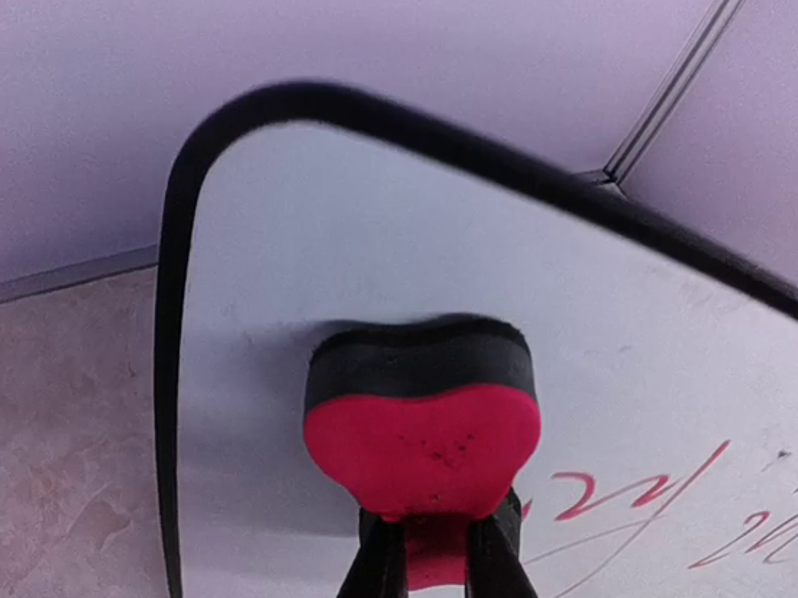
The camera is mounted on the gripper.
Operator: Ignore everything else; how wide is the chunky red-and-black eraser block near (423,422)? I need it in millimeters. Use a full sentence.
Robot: From the image, the width of the chunky red-and-black eraser block near (423,422) is estimated at 34 millimeters.
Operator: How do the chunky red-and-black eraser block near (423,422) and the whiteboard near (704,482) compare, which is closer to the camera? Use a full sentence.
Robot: Of the whiteboard near (704,482) and the chunky red-and-black eraser block near (423,422), the one nearer the lens is the chunky red-and-black eraser block.
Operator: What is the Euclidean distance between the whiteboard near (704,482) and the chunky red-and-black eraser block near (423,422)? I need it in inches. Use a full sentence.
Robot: As the crow flies, the whiteboard near (704,482) to the chunky red-and-black eraser block near (423,422) is 3.4 inches.
